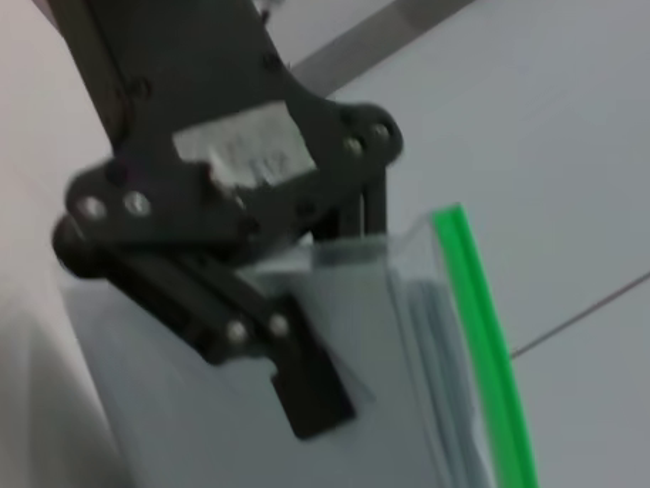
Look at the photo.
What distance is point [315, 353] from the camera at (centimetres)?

It's roughly 14.8 centimetres from the lens.

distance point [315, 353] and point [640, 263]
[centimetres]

Straight line: 48.5 centimetres.

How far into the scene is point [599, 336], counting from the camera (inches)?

Looks like 22.1 inches.

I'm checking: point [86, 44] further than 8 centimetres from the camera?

Yep

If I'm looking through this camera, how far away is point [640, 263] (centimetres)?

58.2 centimetres from the camera.

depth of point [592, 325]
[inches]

The camera is 22.4 inches from point [592, 325].

